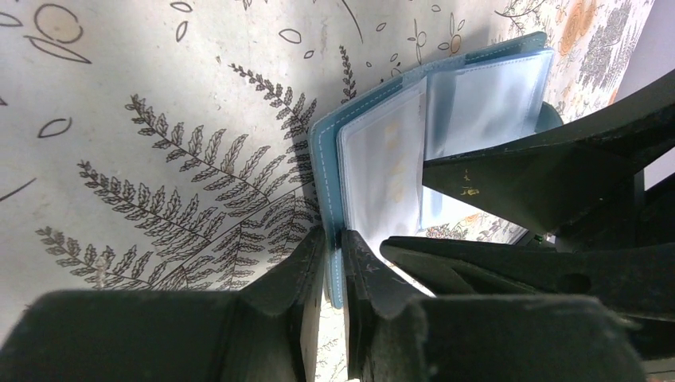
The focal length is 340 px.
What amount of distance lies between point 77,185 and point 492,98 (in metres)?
0.188

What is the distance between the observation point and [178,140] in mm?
94

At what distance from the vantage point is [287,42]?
4.21 inches

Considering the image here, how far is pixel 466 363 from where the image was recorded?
29 mm

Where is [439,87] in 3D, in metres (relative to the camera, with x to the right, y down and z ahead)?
(0.049, -0.052, 0.166)

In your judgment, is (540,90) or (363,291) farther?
(540,90)

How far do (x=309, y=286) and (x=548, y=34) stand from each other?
0.283 metres

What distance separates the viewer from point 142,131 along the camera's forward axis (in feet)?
0.286

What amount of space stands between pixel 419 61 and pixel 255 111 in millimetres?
89

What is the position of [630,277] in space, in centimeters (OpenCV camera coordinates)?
(7.5, 2.1, 8.7)

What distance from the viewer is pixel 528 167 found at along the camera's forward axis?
0.486 feet

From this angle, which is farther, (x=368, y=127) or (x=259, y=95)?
(x=368, y=127)

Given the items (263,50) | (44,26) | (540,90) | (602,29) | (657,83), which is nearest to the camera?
(44,26)

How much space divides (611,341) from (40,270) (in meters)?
0.110

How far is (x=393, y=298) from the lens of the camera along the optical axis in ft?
0.243

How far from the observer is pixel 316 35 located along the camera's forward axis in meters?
0.114

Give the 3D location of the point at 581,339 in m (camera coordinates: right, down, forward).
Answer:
(0.022, 0.013, 0.031)

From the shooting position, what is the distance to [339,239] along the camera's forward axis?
0.488 ft

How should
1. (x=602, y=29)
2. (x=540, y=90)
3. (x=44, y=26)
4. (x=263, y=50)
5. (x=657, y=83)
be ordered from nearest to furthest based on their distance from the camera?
(x=44, y=26) → (x=263, y=50) → (x=657, y=83) → (x=540, y=90) → (x=602, y=29)

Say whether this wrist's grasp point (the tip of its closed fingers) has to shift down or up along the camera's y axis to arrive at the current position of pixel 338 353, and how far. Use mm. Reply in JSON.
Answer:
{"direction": "down", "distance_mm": 78}

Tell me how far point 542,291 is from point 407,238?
5.6 centimetres

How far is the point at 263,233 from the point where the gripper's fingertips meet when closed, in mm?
33

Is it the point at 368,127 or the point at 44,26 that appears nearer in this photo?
the point at 44,26

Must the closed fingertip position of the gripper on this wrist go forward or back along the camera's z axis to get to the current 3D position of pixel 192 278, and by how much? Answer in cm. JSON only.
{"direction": "back", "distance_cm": 3.5}

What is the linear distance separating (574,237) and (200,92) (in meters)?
0.166

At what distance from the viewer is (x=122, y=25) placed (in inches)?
3.00

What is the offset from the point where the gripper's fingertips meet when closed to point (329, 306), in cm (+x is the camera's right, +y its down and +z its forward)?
(-0.3, 4.0, 3.1)
